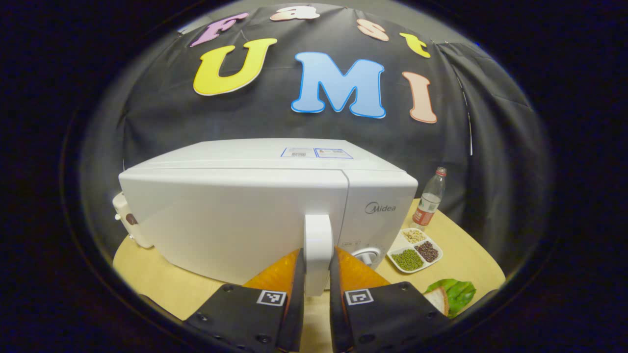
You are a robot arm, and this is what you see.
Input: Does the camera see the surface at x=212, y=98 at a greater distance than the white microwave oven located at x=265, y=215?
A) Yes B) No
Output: A
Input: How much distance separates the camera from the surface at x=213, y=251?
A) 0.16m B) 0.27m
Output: A
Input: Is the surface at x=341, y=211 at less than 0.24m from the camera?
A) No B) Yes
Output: B
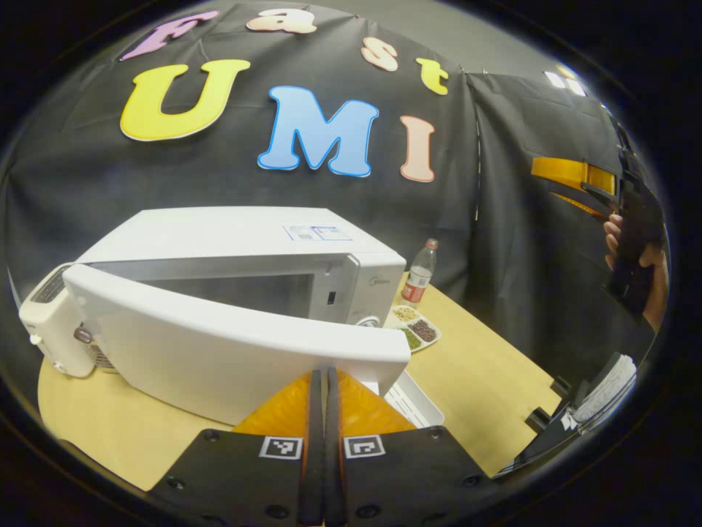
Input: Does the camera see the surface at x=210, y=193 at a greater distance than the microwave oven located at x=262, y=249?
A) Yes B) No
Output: A
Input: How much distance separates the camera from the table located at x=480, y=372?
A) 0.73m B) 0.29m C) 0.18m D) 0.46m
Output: D
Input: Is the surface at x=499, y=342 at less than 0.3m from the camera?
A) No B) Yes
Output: A
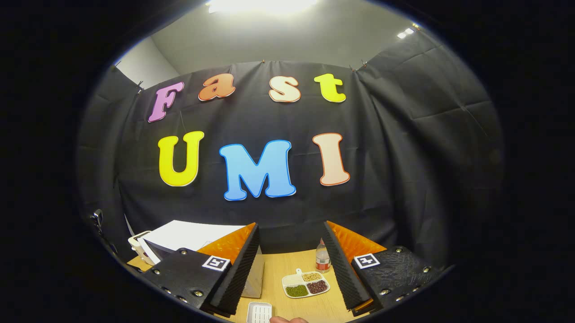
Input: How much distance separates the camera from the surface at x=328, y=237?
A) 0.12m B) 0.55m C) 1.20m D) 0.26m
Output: A
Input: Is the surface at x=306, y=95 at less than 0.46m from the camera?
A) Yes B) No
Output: B
